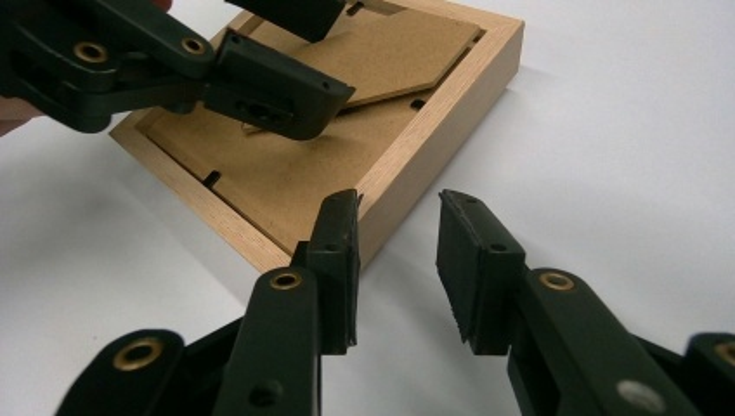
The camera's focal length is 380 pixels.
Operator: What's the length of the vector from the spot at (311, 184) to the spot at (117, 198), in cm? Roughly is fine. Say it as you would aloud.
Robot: Twelve centimetres
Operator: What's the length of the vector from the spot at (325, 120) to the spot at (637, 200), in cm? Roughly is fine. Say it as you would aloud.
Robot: Ten centimetres
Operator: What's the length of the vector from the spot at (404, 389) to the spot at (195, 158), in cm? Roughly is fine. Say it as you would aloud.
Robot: Eleven centimetres
